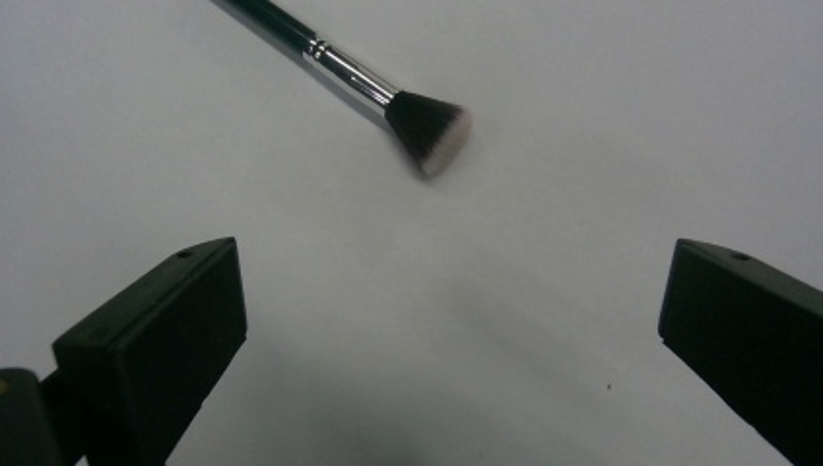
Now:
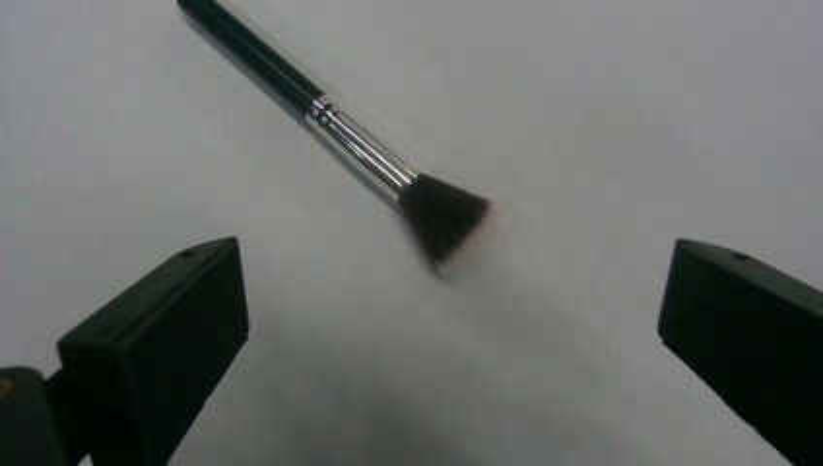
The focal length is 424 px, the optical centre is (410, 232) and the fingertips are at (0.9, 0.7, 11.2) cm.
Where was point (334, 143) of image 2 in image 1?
[328, 75]
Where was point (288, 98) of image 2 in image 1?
[285, 40]
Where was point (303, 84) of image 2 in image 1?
[299, 27]
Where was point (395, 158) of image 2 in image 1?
[382, 81]
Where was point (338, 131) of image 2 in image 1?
[332, 62]
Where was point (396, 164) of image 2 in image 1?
[382, 86]
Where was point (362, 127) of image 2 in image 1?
[352, 57]
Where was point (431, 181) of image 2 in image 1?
[410, 95]
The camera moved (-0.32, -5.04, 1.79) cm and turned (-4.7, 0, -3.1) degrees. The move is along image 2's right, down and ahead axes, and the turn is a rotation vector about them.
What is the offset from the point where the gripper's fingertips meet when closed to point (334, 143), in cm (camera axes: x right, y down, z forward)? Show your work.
Match in image 1: (328, 75)
Lens distortion: small
Corrected for the turn = (328, 75) rotated by (4.7, 0, 3.1) degrees = (335, 30)
Shift in y = 30 - 143 = -113 px
Pixels from centre = 30 - 232 = -202 px
Depth = (focal length × move down - pixels from centre × move ahead) / shift = (424 × (-5.04) - (-202) × 1.79) / (-113) = (-2136.96 - (-361.58)) / (-113) = -1775.38 / (-113) = 15.7 cm
Right of the camera = (x - centre x) × depth / focal length = (334 - 410) × 15.7 / 424 = -2.8 cm
Down from the camera = (y - centre y) × depth / focal length = (143 - 232) × 15.7 / 424 = -3.3 cm
From the fingertips = (right, down, depth) - fingertips = (-2.8, -3.3, 15.7) - (0.9, 0.7, 11.2) = (-3.7, -4.0, 4.5) cm
Between the fingers? no
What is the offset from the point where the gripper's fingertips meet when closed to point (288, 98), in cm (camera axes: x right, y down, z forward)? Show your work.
Match in image 1: (285, 40)
Lens distortion: small
Corrected for the turn = (285, 40) rotated by (4.7, 0, 3.1) degrees = (292, -11)
Shift in y = -11 - 98 = -109 px
Pixels from centre = -11 - 232 = -243 px
Depth = (focal length × move down - pixels from centre × move ahead) / shift = (424 × (-5.04) - (-243) × 1.79) / (-109) = (-2136.96 - (-434.97)) / (-109) = -1701.99 / (-109) = 15.6 cm
Right of the camera = (x - centre x) × depth / focal length = (288 - 410) × 15.6 / 424 = -4.5 cm
Down from the camera = (y - centre y) × depth / focal length = (98 - 232) × 15.6 / 424 = -4.9 cm
From the fingertips = (right, down, depth) - fingertips = (-4.5, -4.9, 15.6) - (0.9, 0.7, 11.2) = (-5.4, -5.6, 4.4) cm
Between the fingers? no
